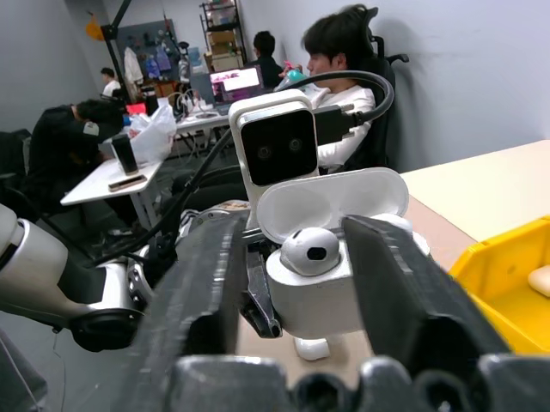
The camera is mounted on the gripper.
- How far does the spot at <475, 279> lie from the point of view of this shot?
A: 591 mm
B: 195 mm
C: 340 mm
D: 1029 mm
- C: 340 mm
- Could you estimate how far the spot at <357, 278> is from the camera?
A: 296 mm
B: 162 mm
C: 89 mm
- C: 89 mm
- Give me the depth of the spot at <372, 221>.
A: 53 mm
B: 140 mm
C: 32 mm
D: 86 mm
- D: 86 mm
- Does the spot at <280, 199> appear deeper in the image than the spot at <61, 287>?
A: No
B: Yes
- A: No
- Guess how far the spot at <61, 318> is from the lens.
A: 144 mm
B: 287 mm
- B: 287 mm
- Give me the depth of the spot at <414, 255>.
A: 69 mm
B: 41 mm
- A: 69 mm
